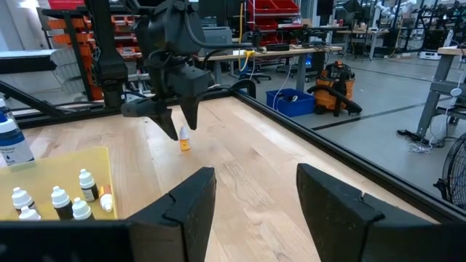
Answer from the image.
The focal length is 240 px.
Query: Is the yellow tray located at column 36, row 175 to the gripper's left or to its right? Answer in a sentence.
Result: The lateral correction needed for the yellow tray located at column 36, row 175 is to the left.
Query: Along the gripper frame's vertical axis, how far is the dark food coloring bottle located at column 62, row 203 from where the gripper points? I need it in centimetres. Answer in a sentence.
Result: For the arm to point straight at the dark food coloring bottle located at column 62, row 203, its up/down shift in the gripper's frame is 12.9 centimetres down.
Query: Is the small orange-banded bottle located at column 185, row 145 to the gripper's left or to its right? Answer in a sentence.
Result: The lateral correction needed for the small orange-banded bottle located at column 185, row 145 is to the left.
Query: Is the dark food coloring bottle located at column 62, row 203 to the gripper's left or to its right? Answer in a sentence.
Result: The lateral correction needed for the dark food coloring bottle located at column 62, row 203 is to the left.
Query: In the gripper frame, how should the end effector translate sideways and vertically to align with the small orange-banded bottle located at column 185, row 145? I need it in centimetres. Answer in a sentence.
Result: To line the gripper up with the small orange-banded bottle located at column 185, row 145 in its own frame, it should move 10.7 centimetres to the left and 13.4 centimetres down.
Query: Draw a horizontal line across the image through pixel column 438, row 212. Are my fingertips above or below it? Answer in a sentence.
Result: In the image, the fingertips are above pixel column 438, row 212.
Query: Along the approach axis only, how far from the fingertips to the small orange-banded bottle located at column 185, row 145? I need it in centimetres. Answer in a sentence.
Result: The along-axis distance from the fingertips to the small orange-banded bottle located at column 185, row 145 works out to 33.2 centimetres.
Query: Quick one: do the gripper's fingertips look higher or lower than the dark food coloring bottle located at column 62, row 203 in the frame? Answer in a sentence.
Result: The gripper's fingertips are higher in the frame.
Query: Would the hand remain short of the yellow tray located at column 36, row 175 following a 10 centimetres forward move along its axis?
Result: Yes
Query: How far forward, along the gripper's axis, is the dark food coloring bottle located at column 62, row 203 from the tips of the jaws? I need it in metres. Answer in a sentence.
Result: Ignoring sideways offset, the dark food coloring bottle located at column 62, row 203 is ahead of the fingertips along the gripper's axis by 0.143 metres.
